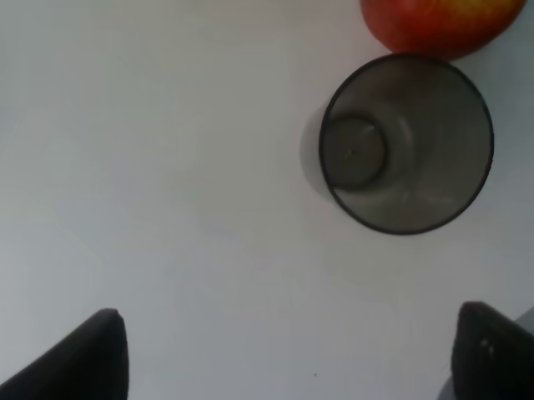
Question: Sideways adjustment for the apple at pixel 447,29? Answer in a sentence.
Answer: Seen from the wrist camera, the apple at pixel 447,29 is offset from the fingertips by 3.1 in to the right.

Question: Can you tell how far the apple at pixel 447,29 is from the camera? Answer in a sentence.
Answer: Seen from the camera, the apple at pixel 447,29 lies at a depth of 9.2 in.

